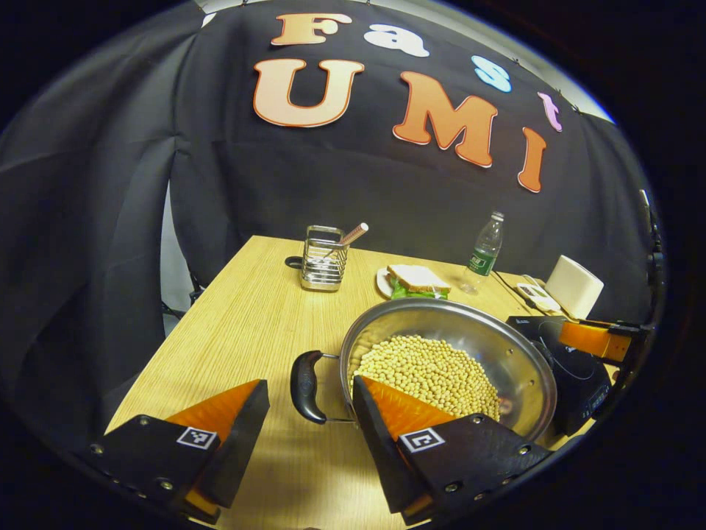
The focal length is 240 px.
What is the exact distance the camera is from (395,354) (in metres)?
0.263

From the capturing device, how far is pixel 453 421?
0.251ft

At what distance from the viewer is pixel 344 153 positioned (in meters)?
0.603

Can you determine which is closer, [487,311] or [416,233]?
[487,311]

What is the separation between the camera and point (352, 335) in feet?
0.711

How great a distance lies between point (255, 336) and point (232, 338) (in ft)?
0.098

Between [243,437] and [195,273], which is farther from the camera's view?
[195,273]

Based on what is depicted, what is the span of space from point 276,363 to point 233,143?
0.697 m

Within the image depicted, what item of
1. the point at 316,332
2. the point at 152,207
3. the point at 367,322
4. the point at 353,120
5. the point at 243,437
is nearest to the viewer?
the point at 243,437

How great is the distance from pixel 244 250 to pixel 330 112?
498mm

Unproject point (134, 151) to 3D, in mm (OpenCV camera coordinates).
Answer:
(-522, -340, 321)

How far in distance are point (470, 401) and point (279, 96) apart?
33.63 inches

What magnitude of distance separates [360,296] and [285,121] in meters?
0.582

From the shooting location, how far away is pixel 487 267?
49.1 cm

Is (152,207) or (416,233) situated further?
(416,233)

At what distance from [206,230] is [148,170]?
29.4 centimetres

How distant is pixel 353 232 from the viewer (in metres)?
0.351

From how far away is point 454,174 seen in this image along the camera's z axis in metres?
0.637

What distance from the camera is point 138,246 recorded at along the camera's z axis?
1.308 feet

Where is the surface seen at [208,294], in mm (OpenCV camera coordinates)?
(-224, 52, 314)

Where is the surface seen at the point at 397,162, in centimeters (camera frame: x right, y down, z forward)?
(14.1, -33.5, 61.7)

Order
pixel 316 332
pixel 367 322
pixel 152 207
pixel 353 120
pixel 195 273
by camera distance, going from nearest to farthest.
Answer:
pixel 367 322 → pixel 316 332 → pixel 152 207 → pixel 353 120 → pixel 195 273

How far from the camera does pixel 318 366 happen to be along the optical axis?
24.8 cm
